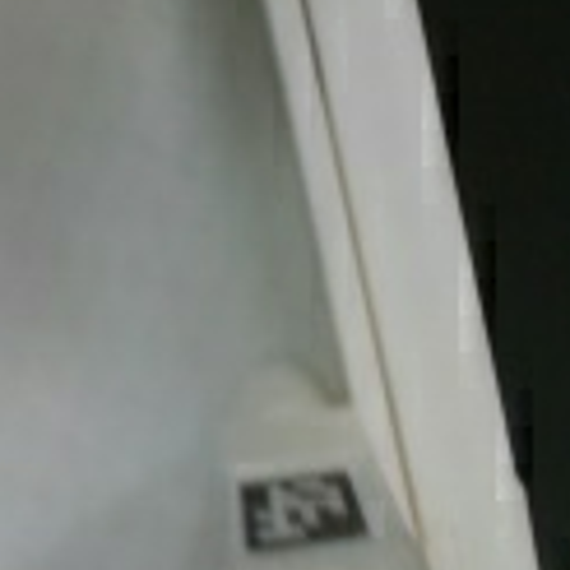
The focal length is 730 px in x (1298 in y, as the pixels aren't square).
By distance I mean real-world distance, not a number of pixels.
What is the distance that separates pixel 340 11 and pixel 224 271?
0.159ft

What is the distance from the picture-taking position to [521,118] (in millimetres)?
182

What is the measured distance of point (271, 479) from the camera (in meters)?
0.135

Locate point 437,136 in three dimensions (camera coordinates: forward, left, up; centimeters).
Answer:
(15.5, -3.1, 1.7)

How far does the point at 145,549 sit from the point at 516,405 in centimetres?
9.4

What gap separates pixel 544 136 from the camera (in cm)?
18.3

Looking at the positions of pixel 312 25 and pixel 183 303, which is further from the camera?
pixel 183 303

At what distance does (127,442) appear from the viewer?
0.594ft

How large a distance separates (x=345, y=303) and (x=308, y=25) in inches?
1.33

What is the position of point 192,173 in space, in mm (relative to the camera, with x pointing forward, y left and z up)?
(176, 22, 15)

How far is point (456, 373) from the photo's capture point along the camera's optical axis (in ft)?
0.524

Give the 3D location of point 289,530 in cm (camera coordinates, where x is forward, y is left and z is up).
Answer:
(12.1, -0.1, -2.2)

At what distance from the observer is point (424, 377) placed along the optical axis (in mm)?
159

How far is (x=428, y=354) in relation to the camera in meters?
0.159

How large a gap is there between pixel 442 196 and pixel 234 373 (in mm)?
57

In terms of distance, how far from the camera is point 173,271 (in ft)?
0.584

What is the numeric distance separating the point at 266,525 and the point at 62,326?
77 millimetres

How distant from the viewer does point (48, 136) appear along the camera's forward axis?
0.173m

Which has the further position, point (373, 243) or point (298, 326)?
point (298, 326)

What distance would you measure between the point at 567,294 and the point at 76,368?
0.121 meters

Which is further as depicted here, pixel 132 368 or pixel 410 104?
pixel 132 368
